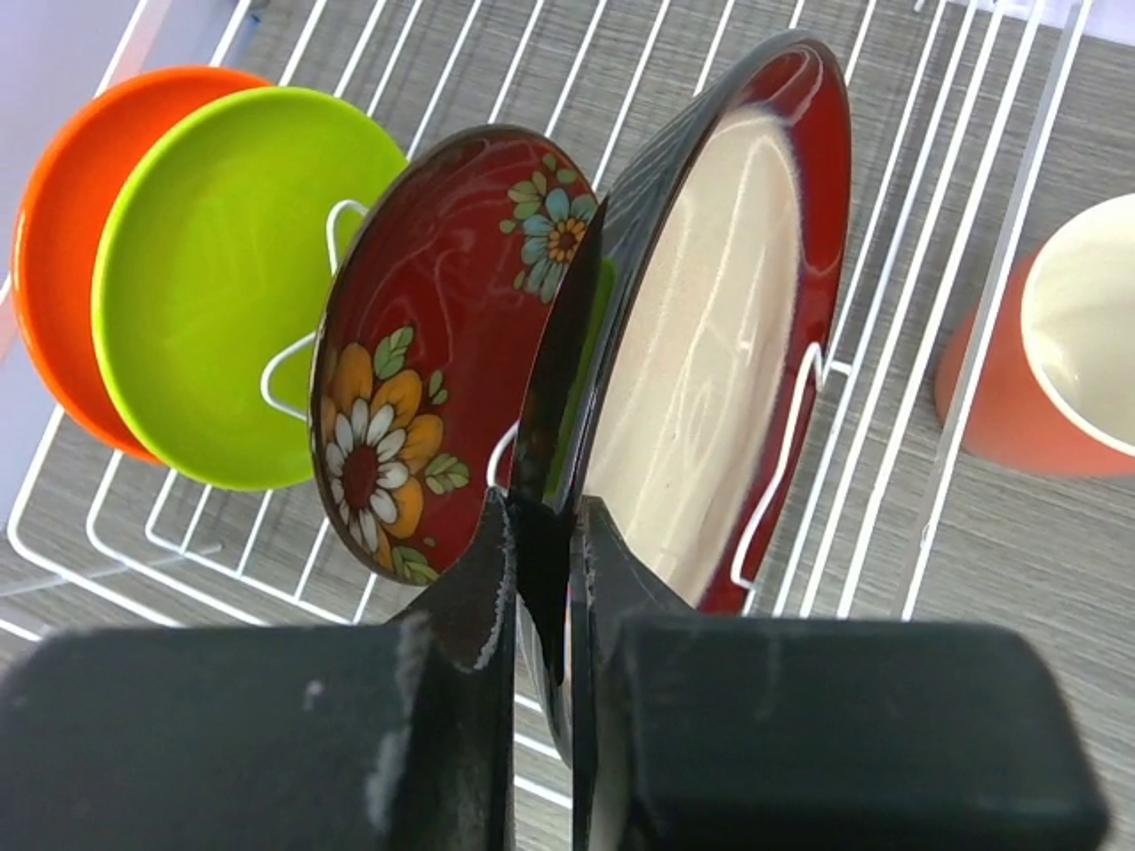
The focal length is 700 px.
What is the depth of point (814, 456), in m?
0.30
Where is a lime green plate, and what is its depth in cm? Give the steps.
Pixel: (210, 270)
Edges: (173, 466), (287, 90)
Size in pixels = sqrt((287 - 173)^2 + (466 - 90)^2) = 393 px
True size ≈ 13.1 cm
Depth = focal length * true size / size in pixels = 700 * 13.1 / 393 = 23.3 cm
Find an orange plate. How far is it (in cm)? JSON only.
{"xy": [89, 160], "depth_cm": 21.0}
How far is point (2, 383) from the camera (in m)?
0.34
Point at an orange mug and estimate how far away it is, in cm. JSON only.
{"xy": [1054, 399], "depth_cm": 19.7}
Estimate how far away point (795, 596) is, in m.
0.29
